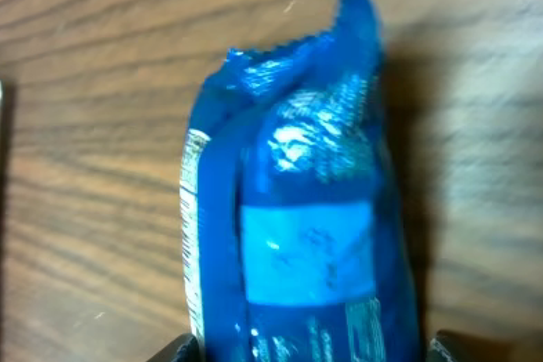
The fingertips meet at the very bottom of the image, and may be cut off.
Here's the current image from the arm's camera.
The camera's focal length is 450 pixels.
What vertical offset, in the gripper frame, lies between the crinkled blue packet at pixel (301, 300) and the gripper's approach axis?
Answer:
Up by 0.022 meters.
